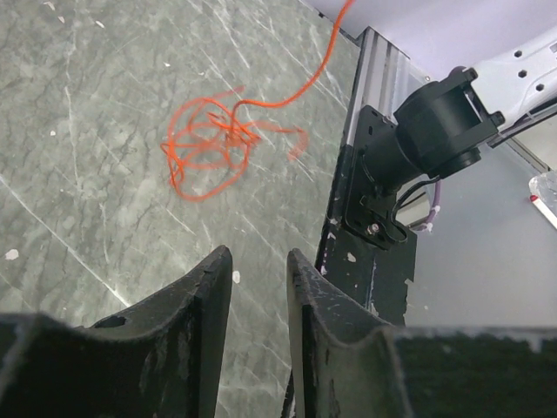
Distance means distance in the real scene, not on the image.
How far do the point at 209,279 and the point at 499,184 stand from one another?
0.676 m

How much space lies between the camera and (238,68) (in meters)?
0.419

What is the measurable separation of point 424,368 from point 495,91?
0.368m

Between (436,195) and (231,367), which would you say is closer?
(231,367)

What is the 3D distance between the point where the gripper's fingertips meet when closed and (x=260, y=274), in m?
0.186

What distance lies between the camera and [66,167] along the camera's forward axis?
27.9 centimetres

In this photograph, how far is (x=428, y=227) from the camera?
0.480 meters

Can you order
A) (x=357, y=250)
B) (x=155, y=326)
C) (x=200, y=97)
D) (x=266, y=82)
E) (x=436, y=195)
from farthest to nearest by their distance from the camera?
(x=436, y=195) > (x=266, y=82) > (x=357, y=250) > (x=200, y=97) > (x=155, y=326)

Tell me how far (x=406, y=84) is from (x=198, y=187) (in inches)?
16.86

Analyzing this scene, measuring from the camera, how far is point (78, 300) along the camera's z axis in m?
0.250

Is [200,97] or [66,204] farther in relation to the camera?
[200,97]

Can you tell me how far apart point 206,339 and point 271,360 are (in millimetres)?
223

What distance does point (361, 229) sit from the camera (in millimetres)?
409

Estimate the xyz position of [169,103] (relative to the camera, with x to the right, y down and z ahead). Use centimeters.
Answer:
(-10.3, -9.9, 35.2)

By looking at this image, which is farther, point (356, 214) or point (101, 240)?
point (356, 214)

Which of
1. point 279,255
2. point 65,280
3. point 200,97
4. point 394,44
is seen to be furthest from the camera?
point 394,44

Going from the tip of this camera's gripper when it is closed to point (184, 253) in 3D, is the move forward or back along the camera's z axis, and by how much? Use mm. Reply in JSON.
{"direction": "forward", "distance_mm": 153}

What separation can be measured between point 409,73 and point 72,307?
1.944ft

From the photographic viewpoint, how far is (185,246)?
304 mm

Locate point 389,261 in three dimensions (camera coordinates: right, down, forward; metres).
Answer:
(0.123, 0.059, 0.418)

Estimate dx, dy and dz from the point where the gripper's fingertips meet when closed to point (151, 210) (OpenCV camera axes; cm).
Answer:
(-9.4, -1.7, 15.2)

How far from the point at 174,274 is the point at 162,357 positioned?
9.42 inches

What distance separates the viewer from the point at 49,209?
0.859ft

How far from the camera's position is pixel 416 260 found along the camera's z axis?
44.7 centimetres

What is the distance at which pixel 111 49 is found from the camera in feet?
1.121

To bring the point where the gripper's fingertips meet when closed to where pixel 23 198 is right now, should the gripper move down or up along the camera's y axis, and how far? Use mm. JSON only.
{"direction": "up", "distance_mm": 25}

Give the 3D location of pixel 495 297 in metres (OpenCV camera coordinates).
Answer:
(0.294, 0.120, 0.507)
